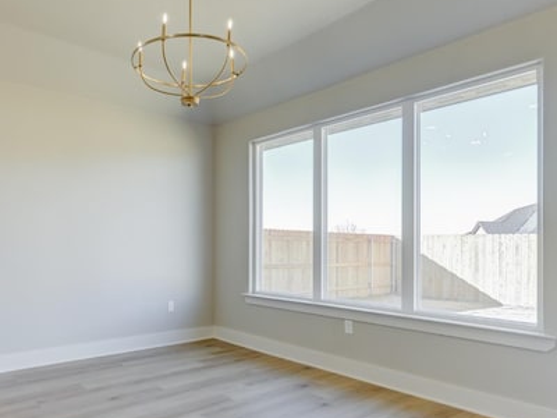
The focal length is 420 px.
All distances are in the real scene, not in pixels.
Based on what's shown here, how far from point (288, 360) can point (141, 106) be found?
319 cm

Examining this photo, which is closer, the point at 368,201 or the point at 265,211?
the point at 368,201

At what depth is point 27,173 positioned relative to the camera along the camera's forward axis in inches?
147

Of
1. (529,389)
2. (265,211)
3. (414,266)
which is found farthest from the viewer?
(265,211)

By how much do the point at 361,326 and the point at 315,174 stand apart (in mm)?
1587

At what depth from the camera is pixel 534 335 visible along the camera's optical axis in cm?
298

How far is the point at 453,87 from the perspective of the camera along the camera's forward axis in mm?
3537

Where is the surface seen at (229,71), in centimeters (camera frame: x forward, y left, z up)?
(452, 54, 142)

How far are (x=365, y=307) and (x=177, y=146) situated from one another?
111 inches

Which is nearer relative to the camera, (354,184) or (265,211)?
(354,184)

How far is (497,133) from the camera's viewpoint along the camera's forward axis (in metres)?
3.36

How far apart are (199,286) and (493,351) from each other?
10.5ft

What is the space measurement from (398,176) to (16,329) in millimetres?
3748

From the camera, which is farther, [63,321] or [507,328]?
[63,321]

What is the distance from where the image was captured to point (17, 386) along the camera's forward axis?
10.2 feet

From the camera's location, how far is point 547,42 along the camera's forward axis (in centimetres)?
312

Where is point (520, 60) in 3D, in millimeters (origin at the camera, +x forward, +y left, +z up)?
(3209, -1572, 971)

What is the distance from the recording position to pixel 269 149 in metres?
5.08

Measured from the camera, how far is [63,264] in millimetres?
3953

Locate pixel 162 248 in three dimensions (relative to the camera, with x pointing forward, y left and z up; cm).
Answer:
(483, 138, -47)

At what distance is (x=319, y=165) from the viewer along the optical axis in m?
4.49

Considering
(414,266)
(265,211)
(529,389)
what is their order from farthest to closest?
(265,211) → (414,266) → (529,389)

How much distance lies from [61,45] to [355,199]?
301 centimetres
